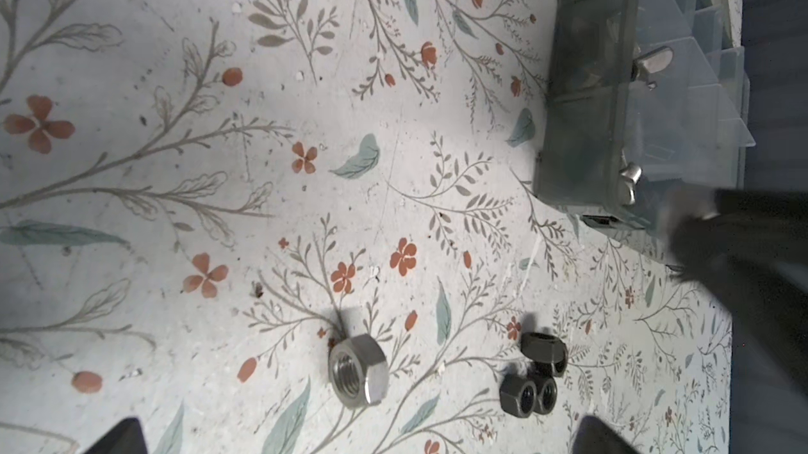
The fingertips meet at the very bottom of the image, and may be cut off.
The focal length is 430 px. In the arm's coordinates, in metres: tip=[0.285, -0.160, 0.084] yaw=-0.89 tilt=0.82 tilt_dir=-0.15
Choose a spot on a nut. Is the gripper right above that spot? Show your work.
Nut: pixel (355, 360)
Where the gripper would land: (226, 361)
Gap right in the image ≈ 0.042 m
Gap up in the image ≈ -0.003 m
Image right, in the arm's axes = (cos(yaw), sin(yaw)) = (cos(-0.89), sin(-0.89)) = (0.629, -0.777)
Image up, in the arm's axes = (-sin(yaw), cos(yaw)) = (0.777, 0.629)
Move = gap right × image right + gap up × image up = 0.042 × (0.629, -0.777) + (-0.003) × (0.777, 0.629) = (0.024, -0.035) m
New position = tip + move = (0.285, -0.160) + (0.024, -0.035) = (0.309, -0.195) m
Length of the move = √(0.024² + (-0.035)²) = 0.042 m
Lined up (within 0.02 m)? 0.042 ≥ 0.02, so no
